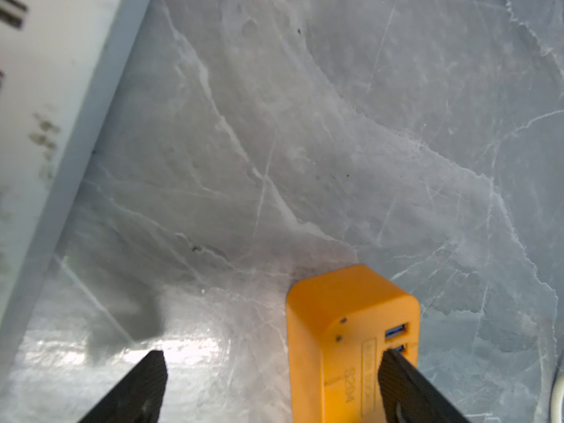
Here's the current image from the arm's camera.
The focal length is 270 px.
- Where does the orange power strip @ [319, 350] sit relative to the end effector, in its frame, along all three axes? I need it in cm. Leave out the unit. Count right and down and forward as positive.
= [1.6, -0.1, 0.4]
